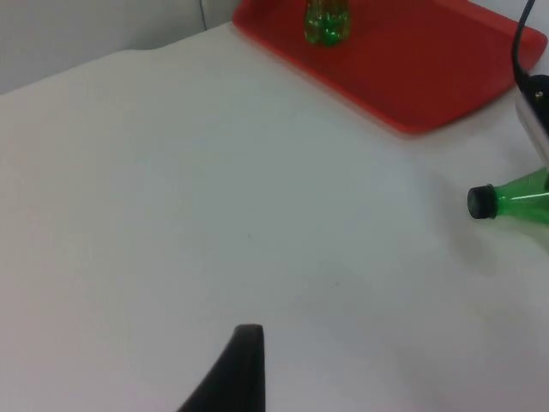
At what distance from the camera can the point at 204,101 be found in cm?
64.1

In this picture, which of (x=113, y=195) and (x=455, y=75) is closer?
(x=113, y=195)

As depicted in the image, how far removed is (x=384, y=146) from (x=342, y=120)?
6.2 centimetres

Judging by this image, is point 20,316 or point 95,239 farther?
point 95,239

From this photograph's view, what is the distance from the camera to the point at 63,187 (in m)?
0.561

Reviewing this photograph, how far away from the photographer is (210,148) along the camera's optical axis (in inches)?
23.06

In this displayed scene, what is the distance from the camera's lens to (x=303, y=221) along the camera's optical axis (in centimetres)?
50.8

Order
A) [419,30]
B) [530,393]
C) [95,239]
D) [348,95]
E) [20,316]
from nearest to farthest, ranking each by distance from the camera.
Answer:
[530,393] < [20,316] < [95,239] < [348,95] < [419,30]

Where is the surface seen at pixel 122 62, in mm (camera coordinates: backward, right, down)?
(-709, -208, -205)

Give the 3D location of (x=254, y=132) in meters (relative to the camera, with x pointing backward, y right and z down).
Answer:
(-0.598, -0.027, -0.094)

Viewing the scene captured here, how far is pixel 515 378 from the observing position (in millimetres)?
396

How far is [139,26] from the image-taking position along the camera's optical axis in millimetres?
723

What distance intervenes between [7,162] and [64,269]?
183 mm

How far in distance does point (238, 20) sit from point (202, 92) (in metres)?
0.140

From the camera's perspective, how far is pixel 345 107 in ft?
2.017

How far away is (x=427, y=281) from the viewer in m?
0.455

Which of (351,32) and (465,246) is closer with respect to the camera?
(465,246)

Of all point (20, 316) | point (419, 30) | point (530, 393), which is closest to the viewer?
point (530, 393)

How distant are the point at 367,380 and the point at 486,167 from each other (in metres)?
0.262

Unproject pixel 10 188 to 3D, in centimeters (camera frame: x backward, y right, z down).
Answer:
(-56.6, -28.4, -2.9)

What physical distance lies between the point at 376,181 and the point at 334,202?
1.98 inches

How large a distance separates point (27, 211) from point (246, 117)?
25.7cm

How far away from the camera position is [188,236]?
0.506 m
